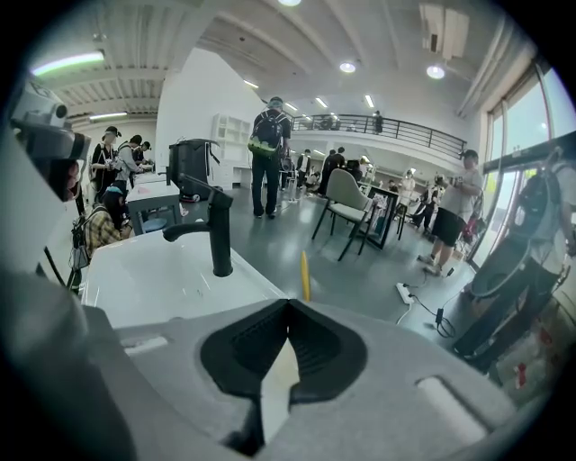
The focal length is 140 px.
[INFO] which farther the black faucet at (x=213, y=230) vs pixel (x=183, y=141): Pixel (x=183, y=141)
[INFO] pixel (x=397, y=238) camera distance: 87.8 inches
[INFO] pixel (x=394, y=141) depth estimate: 143.8 inches
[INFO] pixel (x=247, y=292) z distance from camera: 10.0 inches
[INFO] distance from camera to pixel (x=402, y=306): 31.8 inches
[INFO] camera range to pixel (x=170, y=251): 12.2 inches
